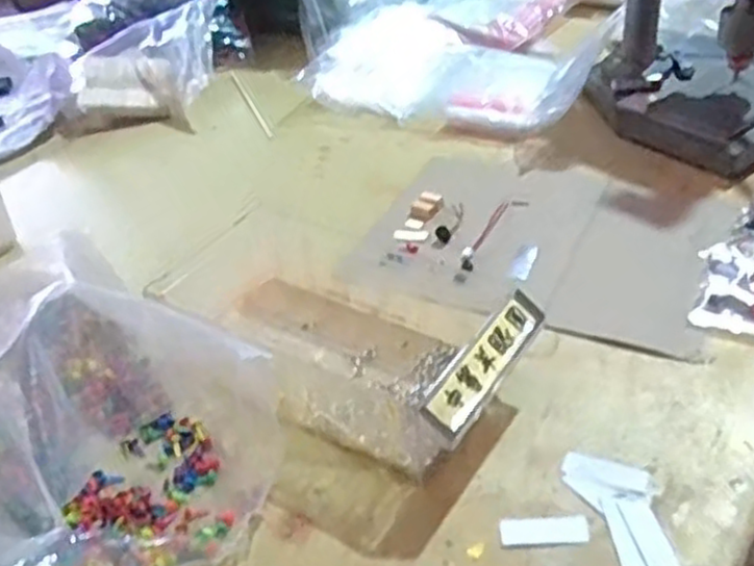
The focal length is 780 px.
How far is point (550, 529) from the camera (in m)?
0.422
